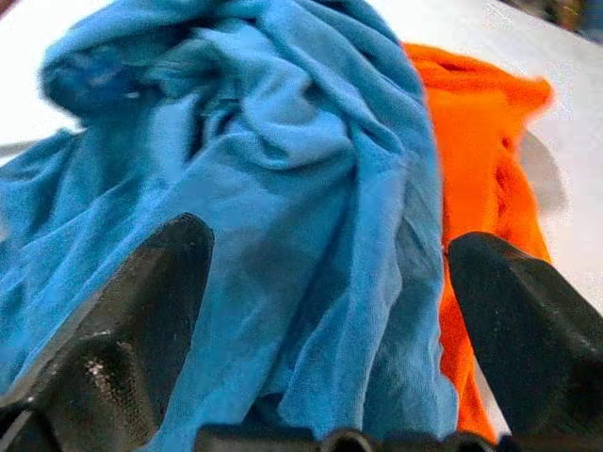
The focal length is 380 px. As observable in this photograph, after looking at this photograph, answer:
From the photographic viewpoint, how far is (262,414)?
0.394 feet

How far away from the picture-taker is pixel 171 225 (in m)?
0.094

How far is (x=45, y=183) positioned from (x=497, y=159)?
0.236m

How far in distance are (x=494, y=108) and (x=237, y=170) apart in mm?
183

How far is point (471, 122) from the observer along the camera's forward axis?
22.5 cm

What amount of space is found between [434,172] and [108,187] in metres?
0.141

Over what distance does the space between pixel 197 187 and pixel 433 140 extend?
0.309ft

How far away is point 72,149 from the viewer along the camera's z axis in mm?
181

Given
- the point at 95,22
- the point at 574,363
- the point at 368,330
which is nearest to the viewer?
the point at 574,363

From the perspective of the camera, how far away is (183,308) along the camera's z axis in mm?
83

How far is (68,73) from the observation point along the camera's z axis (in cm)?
16.5

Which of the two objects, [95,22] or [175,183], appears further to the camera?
[95,22]

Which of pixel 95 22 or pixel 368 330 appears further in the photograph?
pixel 95 22

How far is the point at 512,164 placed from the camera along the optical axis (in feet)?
0.753

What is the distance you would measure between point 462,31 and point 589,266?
0.361 m

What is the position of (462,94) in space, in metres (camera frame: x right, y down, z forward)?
(0.103, -0.082, 0.244)

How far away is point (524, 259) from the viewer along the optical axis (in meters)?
0.081

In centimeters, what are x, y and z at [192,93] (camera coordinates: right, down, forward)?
(-4.4, -5.3, 15.8)

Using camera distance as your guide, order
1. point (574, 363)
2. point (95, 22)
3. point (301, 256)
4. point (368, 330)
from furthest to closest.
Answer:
point (95, 22) → point (301, 256) → point (368, 330) → point (574, 363)

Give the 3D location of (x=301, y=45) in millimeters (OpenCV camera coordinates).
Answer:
(1, -67, 144)

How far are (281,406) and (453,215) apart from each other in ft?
0.431

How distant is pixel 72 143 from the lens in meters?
0.182

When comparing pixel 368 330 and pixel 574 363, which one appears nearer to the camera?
pixel 574 363
